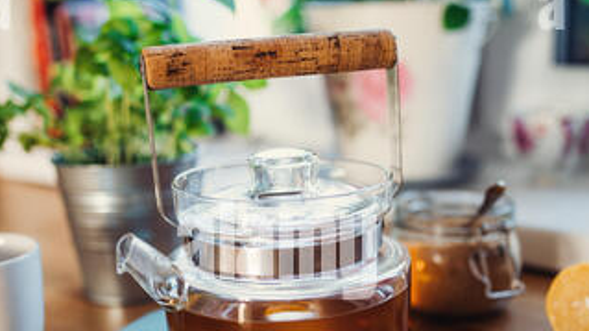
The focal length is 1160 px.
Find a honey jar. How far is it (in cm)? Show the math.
Pixel: (458, 252)
Endpoints: (410, 191), (501, 307)
Apparent size = √((501 − 410)² + (307 − 191)²) = 147 px
Real size ≈ 10.7 cm
Depth = focal length × real size ÷ apparent size = 1160 × 10.7 ÷ 147 = 84.4 cm
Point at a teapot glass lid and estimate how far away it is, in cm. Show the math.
Pixel: (281, 213)
Endpoints: (176, 219), (390, 206)
Apparent size = √((390 − 176)² + (219 − 206)²) = 214 px
Real size ≈ 12.9 cm
Depth = focal length × real size ÷ apparent size = 1160 × 12.9 ÷ 214 = 69.9 cm
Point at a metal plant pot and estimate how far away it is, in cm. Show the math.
Pixel: (113, 219)
Endpoints: (104, 304), (120, 167)
Apparent size = √((120 − 104)² + (304 − 167)²) = 138 px
Real size ≈ 10.4 cm
Depth = focal length × real size ÷ apparent size = 1160 × 10.4 ÷ 138 = 87.4 cm
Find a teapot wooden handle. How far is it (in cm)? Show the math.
Pixel: (266, 58)
Endpoints: (144, 67), (396, 49)
Apparent size = √((396 − 144)² + (67 − 49)²) = 253 px
Real size ≈ 15.1 cm
Depth = focal length × real size ÷ apparent size = 1160 × 15.1 ÷ 253 = 69.2 cm
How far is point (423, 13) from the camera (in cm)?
104.3
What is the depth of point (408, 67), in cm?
107.0
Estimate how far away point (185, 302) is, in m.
0.699
